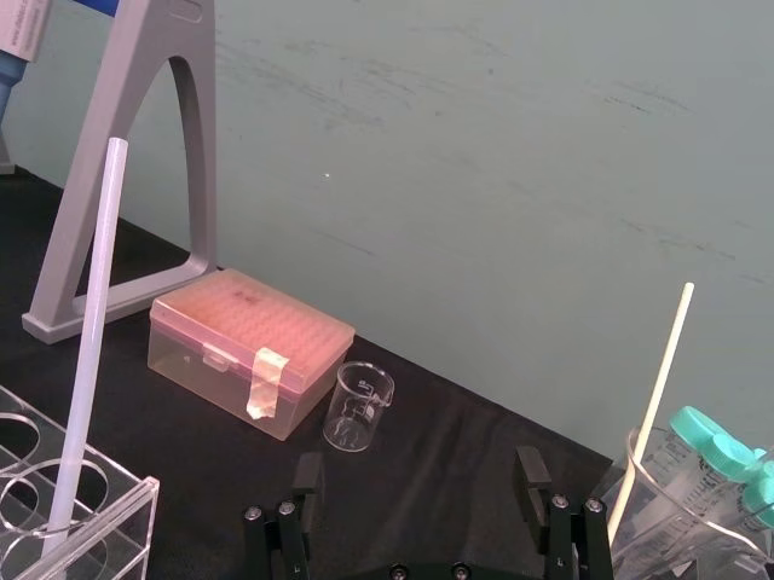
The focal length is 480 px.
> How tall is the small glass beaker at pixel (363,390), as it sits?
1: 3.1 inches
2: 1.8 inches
2
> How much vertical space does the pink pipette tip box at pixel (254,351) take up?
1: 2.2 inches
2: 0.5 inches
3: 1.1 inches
1
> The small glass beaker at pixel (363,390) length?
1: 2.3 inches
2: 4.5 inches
1
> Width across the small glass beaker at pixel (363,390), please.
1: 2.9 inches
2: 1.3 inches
2
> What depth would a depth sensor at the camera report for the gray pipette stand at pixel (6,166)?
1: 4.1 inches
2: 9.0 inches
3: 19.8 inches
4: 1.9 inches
3
